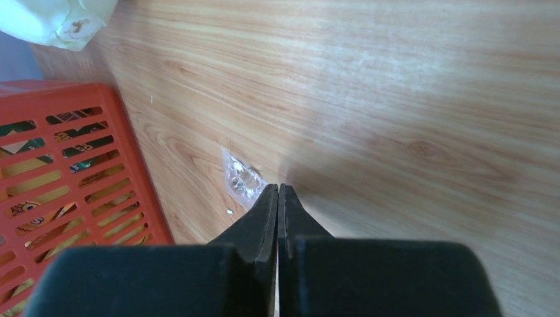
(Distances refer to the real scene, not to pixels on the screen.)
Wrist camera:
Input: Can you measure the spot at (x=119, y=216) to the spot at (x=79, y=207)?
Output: 4.1 cm
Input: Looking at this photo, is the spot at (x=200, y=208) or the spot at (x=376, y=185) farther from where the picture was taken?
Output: The spot at (x=200, y=208)
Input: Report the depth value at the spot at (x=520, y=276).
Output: 9.2 cm
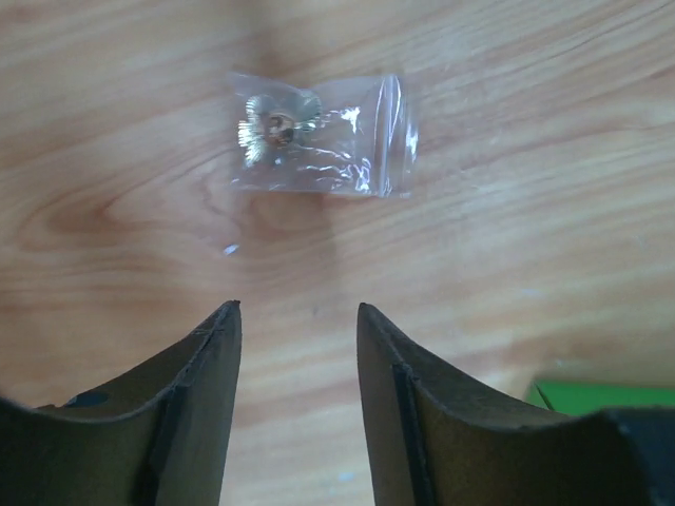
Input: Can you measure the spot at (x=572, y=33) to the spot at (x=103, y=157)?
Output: 15.7 cm
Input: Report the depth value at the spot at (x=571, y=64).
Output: 14.7 cm
